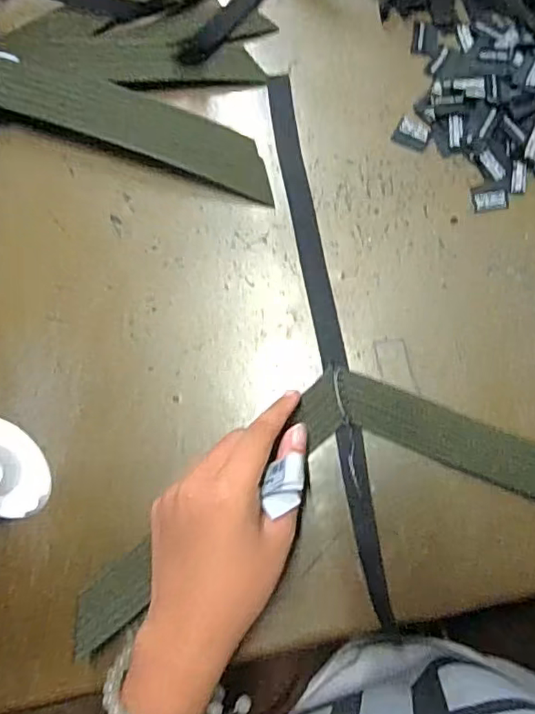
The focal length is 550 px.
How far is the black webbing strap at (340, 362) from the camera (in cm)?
35.4
